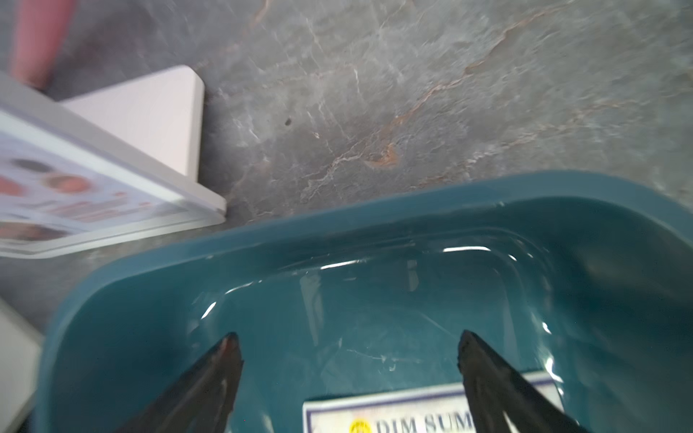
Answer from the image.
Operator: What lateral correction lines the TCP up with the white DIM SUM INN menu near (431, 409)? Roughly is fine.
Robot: right 5 cm
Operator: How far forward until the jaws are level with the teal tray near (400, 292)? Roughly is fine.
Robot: approximately 4 cm
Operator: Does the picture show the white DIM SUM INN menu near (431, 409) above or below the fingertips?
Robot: below
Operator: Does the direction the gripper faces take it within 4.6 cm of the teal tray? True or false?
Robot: true
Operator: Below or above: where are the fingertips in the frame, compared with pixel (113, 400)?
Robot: above
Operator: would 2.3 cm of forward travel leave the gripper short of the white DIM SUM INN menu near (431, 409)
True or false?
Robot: false
